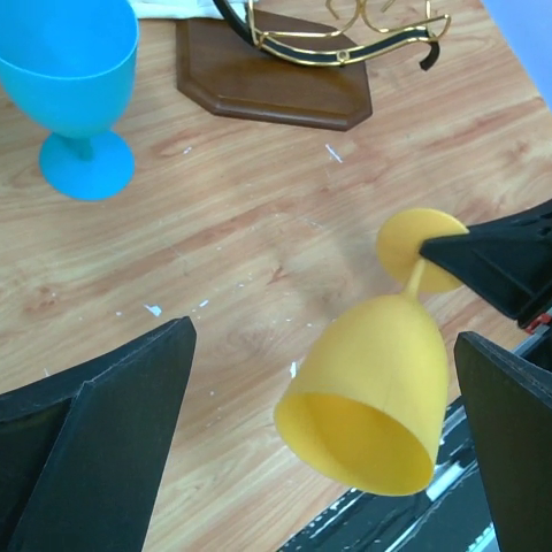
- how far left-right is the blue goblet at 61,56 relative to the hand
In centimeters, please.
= left by 18.5
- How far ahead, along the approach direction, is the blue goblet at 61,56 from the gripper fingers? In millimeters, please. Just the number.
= 226
